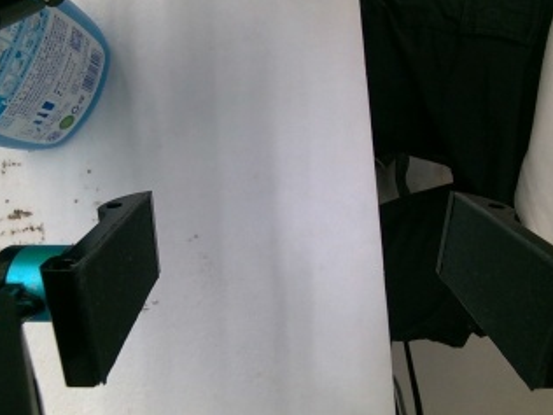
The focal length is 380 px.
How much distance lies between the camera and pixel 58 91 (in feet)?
0.666

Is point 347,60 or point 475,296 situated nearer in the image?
point 475,296

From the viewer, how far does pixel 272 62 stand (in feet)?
0.803

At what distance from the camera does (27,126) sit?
0.200m

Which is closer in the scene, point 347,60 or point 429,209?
point 347,60

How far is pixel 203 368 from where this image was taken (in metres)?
0.256

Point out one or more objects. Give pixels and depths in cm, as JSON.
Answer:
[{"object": "labelled bottle", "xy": [9, 76], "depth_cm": 16.7}]

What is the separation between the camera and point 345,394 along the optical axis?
0.849 feet

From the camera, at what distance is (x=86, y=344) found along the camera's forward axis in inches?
2.79

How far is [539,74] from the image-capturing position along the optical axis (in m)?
0.332

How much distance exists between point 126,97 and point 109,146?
3.4cm

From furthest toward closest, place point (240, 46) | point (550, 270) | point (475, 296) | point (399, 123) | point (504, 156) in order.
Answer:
point (399, 123), point (504, 156), point (240, 46), point (475, 296), point (550, 270)

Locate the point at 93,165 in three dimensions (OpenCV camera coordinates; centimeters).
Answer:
(-12.2, -2.8, 24.8)

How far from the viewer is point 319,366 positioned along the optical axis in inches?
10.13

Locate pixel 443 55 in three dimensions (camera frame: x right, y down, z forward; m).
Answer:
(0.155, -0.141, 0.355)

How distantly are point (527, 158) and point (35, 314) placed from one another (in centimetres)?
38.2

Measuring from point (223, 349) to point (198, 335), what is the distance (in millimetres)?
19

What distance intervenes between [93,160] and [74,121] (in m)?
0.028
